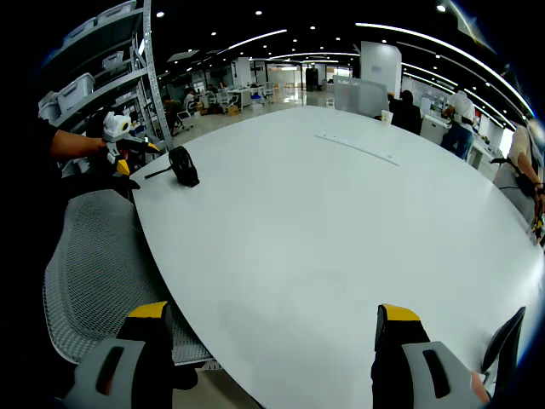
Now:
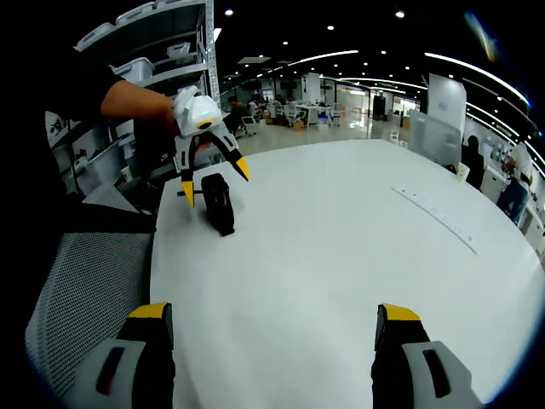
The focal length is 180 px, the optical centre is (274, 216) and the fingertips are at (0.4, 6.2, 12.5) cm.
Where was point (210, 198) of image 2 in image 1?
[179, 163]
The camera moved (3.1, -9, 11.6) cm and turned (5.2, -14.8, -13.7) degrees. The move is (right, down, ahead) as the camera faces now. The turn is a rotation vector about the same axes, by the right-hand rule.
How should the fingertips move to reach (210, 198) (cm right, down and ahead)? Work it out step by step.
Match in image 1: (179, 163)
Lens distortion: too large to triangulate
Depth by eye ~ 31.9 cm
Right of the camera ~ -11.9 cm
Down from the camera ~ -3.4 cm
From the fingertips = (right, down, depth) - fingertips = (-11.9, -3.4, 31.9) - (0.4, 6.2, 12.5) = (-12.3, -9.6, 19.4) cm
Is that point where the fingertips would close? no
